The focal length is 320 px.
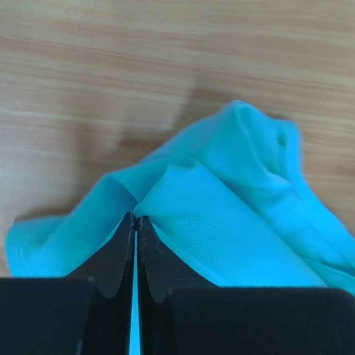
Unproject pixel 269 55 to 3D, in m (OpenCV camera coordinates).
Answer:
(0.047, -0.063, 0.172)

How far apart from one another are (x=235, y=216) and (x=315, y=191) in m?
0.08

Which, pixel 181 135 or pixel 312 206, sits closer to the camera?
pixel 181 135

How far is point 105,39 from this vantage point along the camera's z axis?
5.73 inches

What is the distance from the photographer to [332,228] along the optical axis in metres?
0.21

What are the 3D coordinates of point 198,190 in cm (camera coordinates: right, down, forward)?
(0.9, 0.6, 14.8)

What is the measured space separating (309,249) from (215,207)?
9.2cm

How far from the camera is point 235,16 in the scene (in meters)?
0.16

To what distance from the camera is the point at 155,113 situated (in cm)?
16.3

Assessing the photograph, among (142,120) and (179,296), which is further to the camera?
(142,120)

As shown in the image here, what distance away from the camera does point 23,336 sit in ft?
0.09

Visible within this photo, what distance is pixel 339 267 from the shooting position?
0.22m

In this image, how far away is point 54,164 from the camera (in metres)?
0.15

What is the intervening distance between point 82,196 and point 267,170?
0.10m

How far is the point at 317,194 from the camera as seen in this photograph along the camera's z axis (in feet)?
0.68

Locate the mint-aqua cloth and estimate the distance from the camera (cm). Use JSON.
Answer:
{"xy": [203, 222], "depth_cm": 15.3}

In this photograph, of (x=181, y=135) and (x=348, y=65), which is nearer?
(x=181, y=135)

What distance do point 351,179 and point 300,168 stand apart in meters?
0.04
